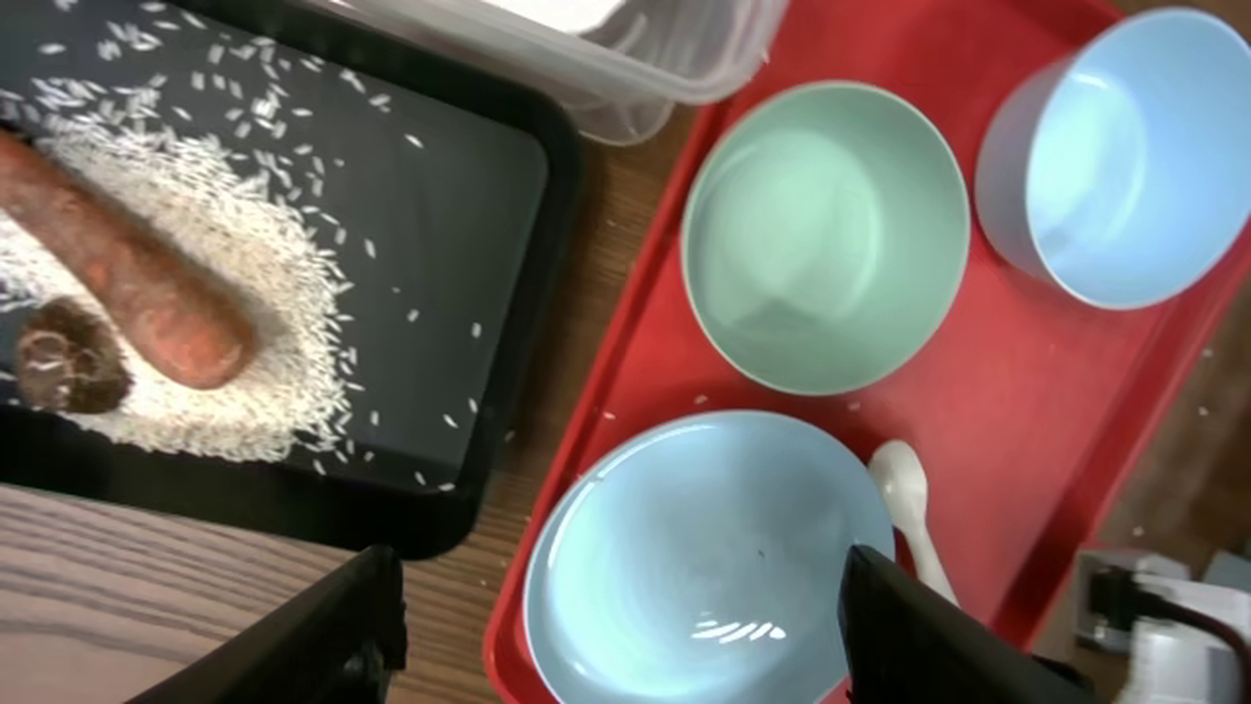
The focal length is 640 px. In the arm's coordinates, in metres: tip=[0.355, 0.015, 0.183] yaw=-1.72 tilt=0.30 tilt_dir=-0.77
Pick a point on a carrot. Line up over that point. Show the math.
Carrot: at (135, 274)
Going straight down, the gripper lands at: (547, 337)
Gap right in the picture ≈ -0.141 m
Gap up in the picture ≈ 0.032 m
Picture right, in the arm's axes = (cos(yaw), sin(yaw)) = (cos(-1.72), sin(-1.72)) = (-0.149, -0.989)
Picture up, in the arm's axes = (-sin(yaw), cos(yaw)) = (0.989, -0.149)
Move = gap right * picture right + gap up * picture up = -0.141 * (-0.149, -0.989) + 0.032 * (0.989, -0.149) = (0.053, 0.135) m
Goal = tip + move = (0.355, 0.015) + (0.053, 0.135) = (0.408, 0.150) m
Distance to move = sqrt(0.053^2 + 0.135^2) = 0.145 m
Lined up already (within 0.02 m)? 0.145 >= 0.02, so no
